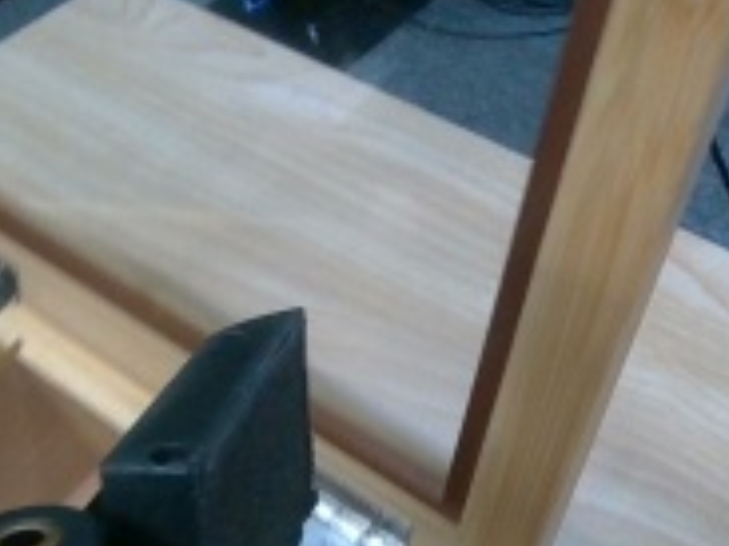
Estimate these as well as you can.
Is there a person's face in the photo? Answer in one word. No
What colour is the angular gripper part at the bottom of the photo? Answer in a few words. Black
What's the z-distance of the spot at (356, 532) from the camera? Roughly 0.195 meters.
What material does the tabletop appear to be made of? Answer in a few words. Light wood
